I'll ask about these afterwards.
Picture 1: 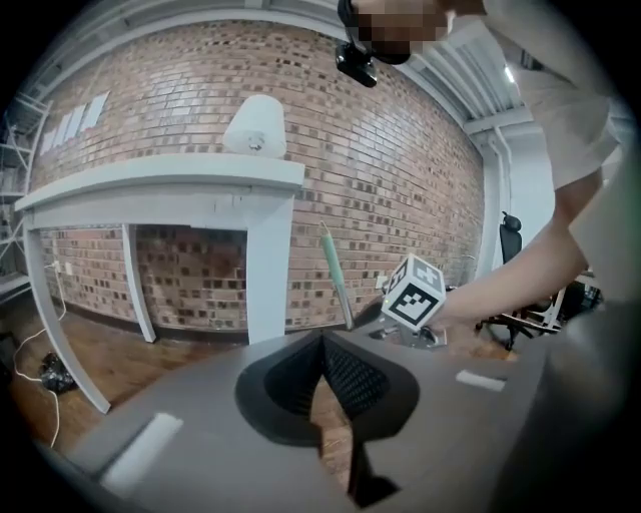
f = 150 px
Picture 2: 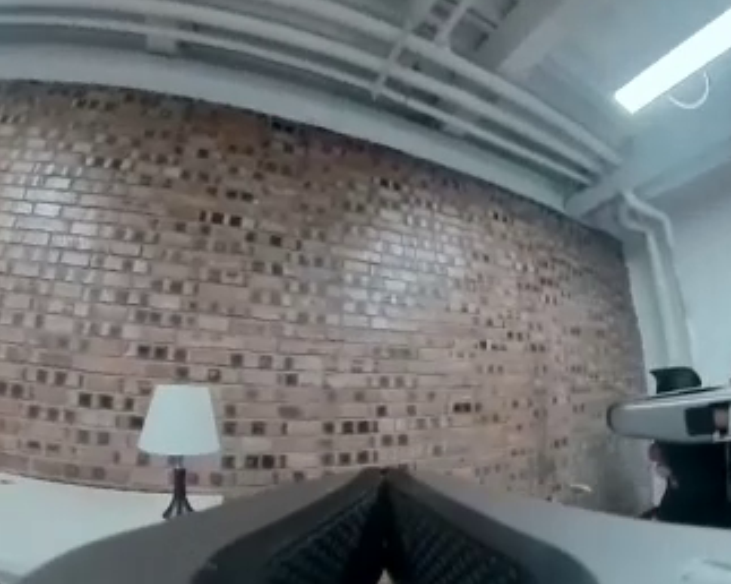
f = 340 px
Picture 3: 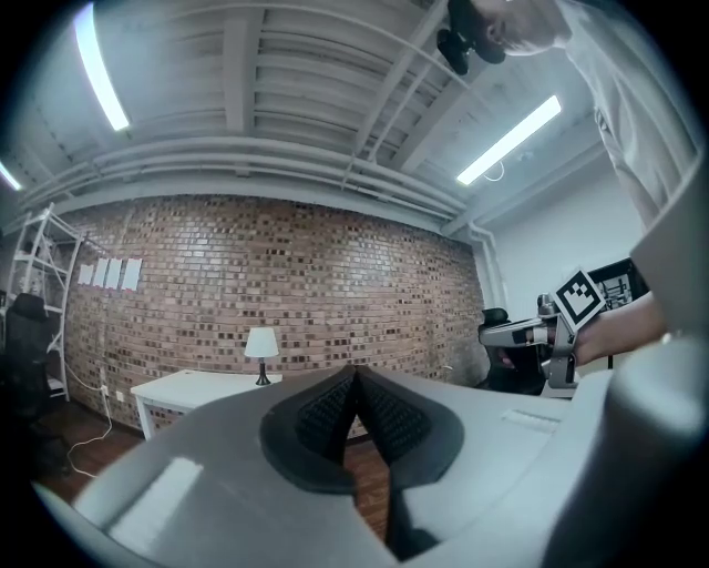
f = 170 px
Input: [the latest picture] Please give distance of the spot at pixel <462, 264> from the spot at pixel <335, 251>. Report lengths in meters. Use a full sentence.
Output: The vector from the spot at pixel <462, 264> to the spot at pixel <335, 251> has a length of 2.141 m.
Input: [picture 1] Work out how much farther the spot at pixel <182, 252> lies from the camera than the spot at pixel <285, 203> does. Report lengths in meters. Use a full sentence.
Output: Seen from the camera, the spot at pixel <182, 252> lies further off than the spot at pixel <285, 203> by about 0.423 m.
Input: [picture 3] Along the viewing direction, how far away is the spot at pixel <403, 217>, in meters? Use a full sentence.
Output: Looking through the camera, the spot at pixel <403, 217> is about 2.148 m away.
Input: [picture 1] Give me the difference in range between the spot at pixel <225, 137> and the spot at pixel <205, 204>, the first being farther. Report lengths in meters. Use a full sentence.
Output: The range offset of the spot at pixel <225, 137> beyond the spot at pixel <205, 204> is 0.201 m.
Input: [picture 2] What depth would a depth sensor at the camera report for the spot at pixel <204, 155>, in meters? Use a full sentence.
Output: The depth of the spot at pixel <204, 155> is 1.357 m.
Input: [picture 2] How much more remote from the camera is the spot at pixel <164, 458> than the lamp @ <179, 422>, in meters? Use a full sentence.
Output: The spot at pixel <164, 458> is farther from the camera than the lamp @ <179, 422> by 0.212 m.
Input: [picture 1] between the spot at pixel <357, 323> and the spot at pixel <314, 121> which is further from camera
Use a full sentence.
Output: Of the spot at pixel <357, 323> and the spot at pixel <314, 121>, the one sitting further away is the spot at pixel <314, 121>.
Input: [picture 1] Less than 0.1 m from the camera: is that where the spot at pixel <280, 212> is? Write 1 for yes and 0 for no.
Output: 0
